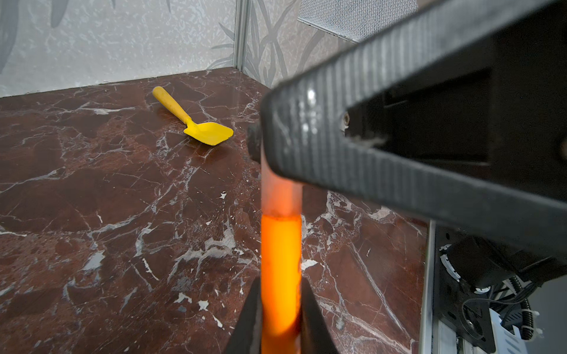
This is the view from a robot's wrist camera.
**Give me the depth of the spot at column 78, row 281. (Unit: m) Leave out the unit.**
0.196

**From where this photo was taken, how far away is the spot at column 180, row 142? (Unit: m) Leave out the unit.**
0.371

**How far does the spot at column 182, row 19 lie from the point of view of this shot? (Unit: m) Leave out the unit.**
0.542

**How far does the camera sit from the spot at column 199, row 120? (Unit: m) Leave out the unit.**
0.433

